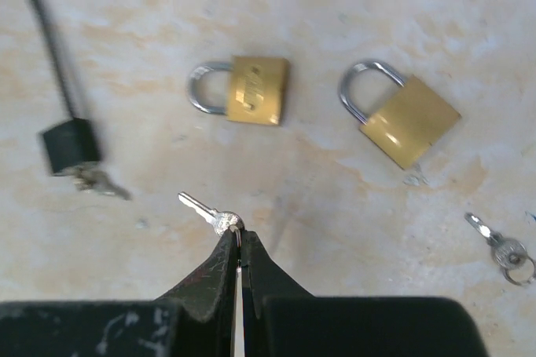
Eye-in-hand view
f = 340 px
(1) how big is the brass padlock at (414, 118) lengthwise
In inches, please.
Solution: 2.3 inches
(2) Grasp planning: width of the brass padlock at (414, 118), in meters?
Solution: 0.036 meters
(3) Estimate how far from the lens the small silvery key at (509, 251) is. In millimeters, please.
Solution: 170 millimeters
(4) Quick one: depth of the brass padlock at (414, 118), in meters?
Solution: 0.168 meters
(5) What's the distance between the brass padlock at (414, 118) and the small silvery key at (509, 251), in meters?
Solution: 0.083 meters
